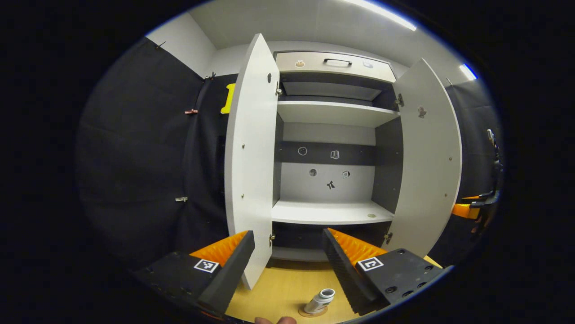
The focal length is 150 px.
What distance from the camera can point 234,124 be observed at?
0.209 metres

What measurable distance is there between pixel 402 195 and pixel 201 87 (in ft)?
5.040

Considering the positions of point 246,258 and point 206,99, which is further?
point 206,99

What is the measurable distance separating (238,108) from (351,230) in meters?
0.795

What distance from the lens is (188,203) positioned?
827 mm

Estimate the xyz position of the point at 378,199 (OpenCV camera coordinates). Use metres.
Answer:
(0.446, 0.198, 0.578)

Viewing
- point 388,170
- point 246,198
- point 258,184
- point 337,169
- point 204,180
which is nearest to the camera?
point 246,198

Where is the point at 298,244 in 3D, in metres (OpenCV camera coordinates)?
(0.050, 0.420, 0.563)

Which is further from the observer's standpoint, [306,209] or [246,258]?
[306,209]

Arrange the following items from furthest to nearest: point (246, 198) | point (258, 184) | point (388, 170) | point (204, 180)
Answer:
point (204, 180) → point (388, 170) → point (258, 184) → point (246, 198)

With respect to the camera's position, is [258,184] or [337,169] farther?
[337,169]

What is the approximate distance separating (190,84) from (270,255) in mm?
1356

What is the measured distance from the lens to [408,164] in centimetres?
36.3

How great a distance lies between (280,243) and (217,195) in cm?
61.4

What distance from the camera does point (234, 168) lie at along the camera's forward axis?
21.8 cm

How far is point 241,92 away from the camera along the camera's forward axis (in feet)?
0.693

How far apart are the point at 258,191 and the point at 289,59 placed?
0.566m

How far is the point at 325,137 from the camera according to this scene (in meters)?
0.706

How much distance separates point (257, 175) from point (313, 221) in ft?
0.918

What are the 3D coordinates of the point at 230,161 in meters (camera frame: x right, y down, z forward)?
(-0.088, -0.003, 0.210)

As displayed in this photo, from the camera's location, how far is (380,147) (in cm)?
61.3

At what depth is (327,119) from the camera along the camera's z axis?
626mm

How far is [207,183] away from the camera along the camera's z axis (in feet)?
3.025
